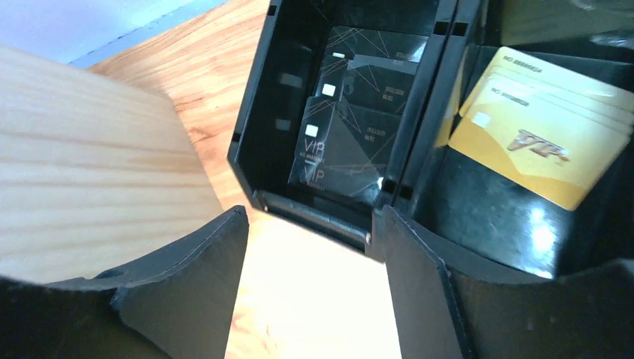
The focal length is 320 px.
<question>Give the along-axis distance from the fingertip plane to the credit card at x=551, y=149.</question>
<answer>65 millimeters</answer>
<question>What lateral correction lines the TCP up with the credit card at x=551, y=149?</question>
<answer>160 millimeters to the right</answer>
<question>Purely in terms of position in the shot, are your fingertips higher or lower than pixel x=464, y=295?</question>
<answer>higher</answer>
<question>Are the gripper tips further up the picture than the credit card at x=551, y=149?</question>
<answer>no</answer>
